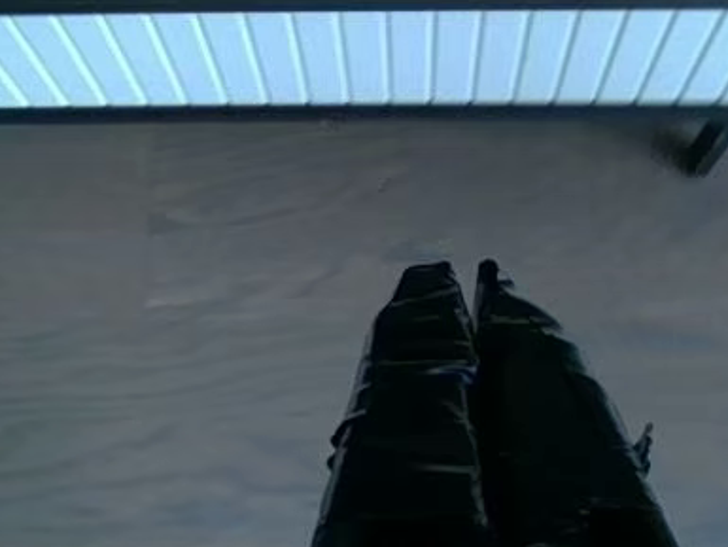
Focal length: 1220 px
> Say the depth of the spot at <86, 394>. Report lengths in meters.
Looks like 0.730 m.
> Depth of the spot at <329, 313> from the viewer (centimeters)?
It's about 73.7 cm away.
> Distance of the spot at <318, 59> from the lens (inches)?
Approximately 23.1 in.
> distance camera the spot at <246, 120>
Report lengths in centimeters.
Maybe 76.3 cm.
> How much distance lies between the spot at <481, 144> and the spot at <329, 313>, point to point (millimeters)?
~140 mm
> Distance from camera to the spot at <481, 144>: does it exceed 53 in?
no
